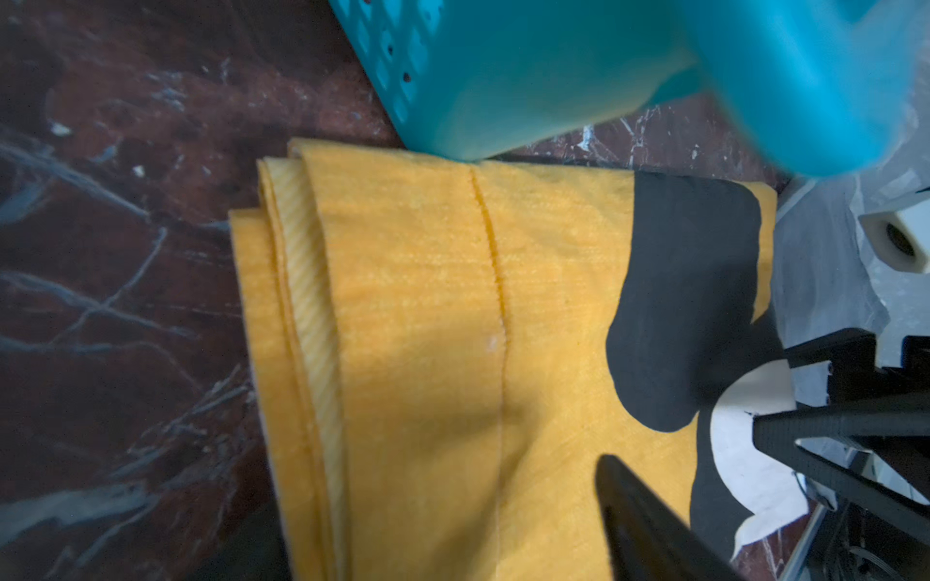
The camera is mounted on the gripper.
Does the yellow fabric @ 472,271 lie closer than 4.3 inches to the tips of the claw? Write 1 for yes and 0 for no.
1
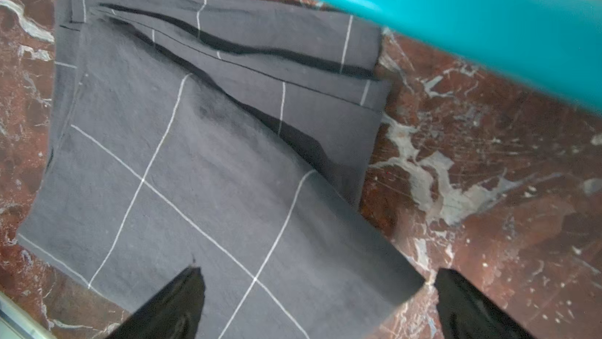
Does the cloth @ 207,87 lie closer than 2 inches to the tips of the claw? Write 1 for yes and 0 for no.
0
